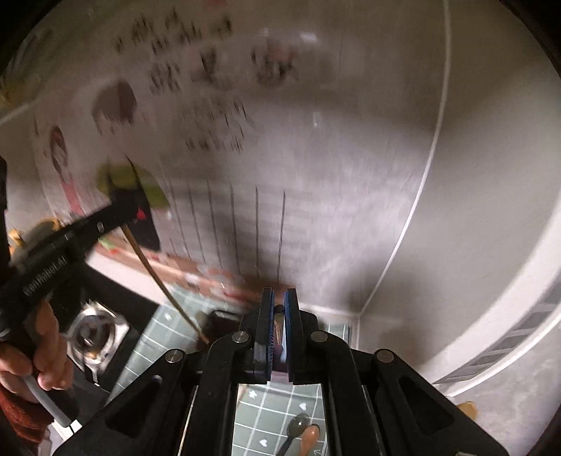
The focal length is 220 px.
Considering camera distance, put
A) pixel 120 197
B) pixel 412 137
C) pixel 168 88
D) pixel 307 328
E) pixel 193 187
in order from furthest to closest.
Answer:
pixel 120 197, pixel 193 187, pixel 168 88, pixel 412 137, pixel 307 328

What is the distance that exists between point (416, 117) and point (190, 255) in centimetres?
47.3

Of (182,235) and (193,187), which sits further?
(182,235)

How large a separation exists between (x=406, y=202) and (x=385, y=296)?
15.5 centimetres

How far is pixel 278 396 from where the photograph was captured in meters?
0.335

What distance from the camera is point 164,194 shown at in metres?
0.354

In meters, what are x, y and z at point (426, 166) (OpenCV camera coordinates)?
(0.186, -0.092, 0.217)

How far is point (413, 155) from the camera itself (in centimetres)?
21.6

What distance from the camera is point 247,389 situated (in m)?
0.343

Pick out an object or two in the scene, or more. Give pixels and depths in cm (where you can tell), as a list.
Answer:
- wooden spoon [310, 438]
- green patterned table mat [266, 414]: 30.6 cm
- stove burner [93, 336]

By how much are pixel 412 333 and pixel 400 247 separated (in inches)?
5.60

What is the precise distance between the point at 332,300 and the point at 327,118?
333 millimetres

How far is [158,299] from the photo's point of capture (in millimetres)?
487

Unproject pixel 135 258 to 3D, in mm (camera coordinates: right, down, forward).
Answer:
(-416, 56, 521)

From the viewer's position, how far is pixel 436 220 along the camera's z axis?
0.634 ft

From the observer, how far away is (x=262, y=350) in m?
0.074

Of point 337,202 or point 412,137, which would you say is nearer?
point 412,137

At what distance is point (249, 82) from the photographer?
0.693ft
